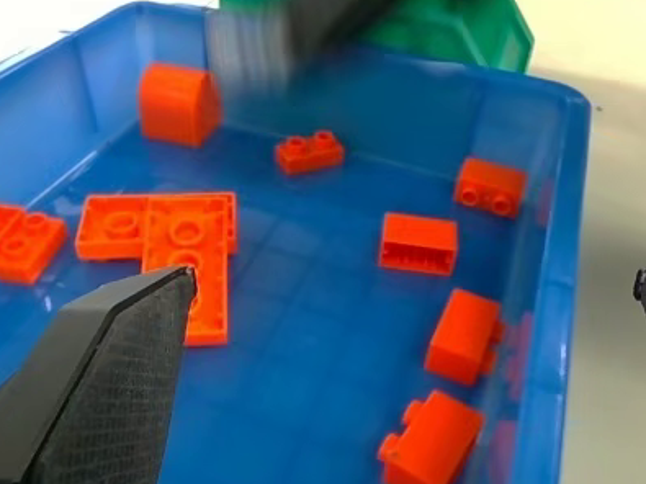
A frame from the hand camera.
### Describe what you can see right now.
I see several orange-red toy building bricks scattered in a blue plastic bin, with part of a green container behind it and dark gripper parts in the foreground.

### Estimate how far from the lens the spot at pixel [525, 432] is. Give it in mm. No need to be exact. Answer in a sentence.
The camera is separated from the spot at pixel [525, 432] by 144 millimetres.

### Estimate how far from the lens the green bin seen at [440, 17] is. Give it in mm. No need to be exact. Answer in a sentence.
The distance between the lens and the green bin seen at [440, 17] is 289 millimetres.

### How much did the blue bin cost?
Can't tell from the photo.

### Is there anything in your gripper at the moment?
No, the gripper doesn't appear to be holding anything.

